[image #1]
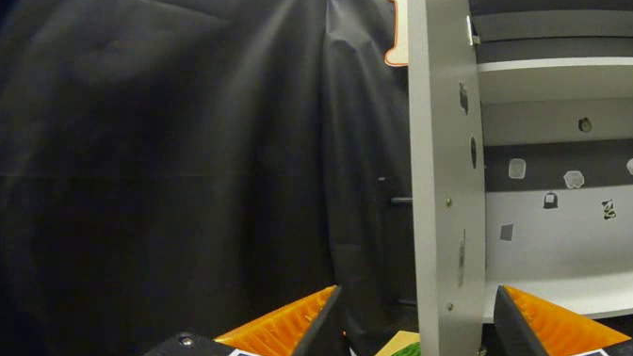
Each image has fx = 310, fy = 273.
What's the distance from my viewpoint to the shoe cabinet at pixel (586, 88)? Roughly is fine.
354 mm
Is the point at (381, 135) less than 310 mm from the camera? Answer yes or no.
no
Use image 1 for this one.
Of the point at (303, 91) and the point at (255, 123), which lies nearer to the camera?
the point at (255, 123)
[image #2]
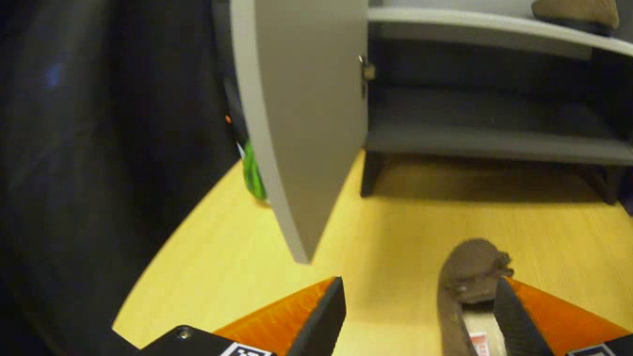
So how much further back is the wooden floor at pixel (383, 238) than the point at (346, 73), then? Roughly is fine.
112 mm
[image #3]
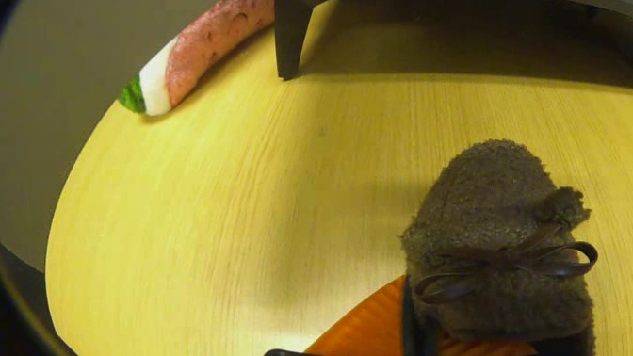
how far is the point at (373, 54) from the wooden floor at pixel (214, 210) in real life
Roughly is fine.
234 mm
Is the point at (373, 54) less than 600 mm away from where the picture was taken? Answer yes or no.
yes
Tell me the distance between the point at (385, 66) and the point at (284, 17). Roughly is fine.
118 mm
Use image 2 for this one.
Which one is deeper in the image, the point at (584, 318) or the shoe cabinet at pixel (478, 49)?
the shoe cabinet at pixel (478, 49)
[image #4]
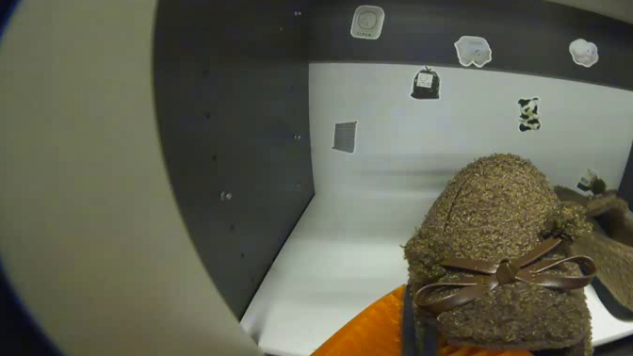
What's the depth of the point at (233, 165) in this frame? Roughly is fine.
221 mm
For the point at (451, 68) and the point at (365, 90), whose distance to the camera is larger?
the point at (365, 90)
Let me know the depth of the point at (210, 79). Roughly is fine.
176 mm
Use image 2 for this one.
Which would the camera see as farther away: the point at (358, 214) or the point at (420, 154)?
the point at (420, 154)
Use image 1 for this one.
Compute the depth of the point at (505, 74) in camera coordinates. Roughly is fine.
364 mm
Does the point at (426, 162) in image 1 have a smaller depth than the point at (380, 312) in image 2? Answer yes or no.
yes
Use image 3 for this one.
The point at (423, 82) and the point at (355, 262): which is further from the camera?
the point at (423, 82)
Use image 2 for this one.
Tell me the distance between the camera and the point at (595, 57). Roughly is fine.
370 mm
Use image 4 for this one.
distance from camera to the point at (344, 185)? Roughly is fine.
425 mm
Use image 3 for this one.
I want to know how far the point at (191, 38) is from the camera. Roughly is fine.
292 mm
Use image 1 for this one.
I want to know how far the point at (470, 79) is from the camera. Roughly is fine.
299 mm
